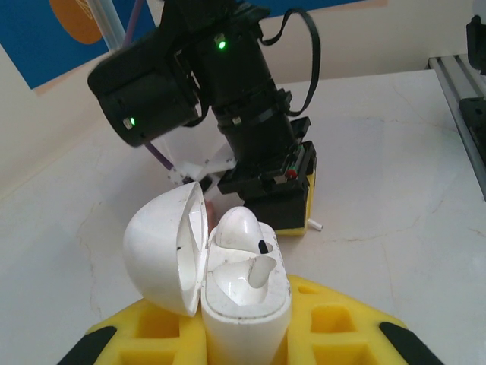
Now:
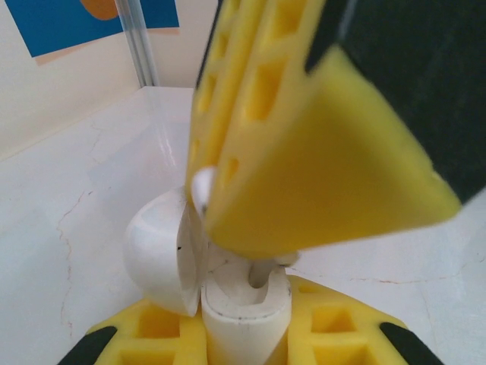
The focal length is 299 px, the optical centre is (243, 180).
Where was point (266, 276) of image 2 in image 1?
moved
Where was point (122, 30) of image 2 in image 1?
[108, 49]
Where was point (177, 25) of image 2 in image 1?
hidden
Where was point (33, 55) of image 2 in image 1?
[31, 87]
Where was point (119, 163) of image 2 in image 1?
[122, 173]
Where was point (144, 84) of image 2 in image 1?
hidden
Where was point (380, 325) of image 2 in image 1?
on the gripper
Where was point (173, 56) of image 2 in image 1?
hidden
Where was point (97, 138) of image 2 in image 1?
[100, 154]
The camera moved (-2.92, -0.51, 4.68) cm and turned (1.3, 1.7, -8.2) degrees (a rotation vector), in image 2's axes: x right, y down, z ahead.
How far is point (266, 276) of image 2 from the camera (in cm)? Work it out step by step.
In image 1: it moved, so can't triangulate
Depth ≈ 6.8 cm
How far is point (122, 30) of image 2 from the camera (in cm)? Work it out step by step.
In image 1: (108, 49)
Lens distortion: small
Corrected for the turn = (108, 49) rotated by (-1.3, -1.7, 8.2) degrees = (118, 37)
Shift in y = 37 − 30 = 7 px, too small to triangulate
Depth ≈ 72.1 cm
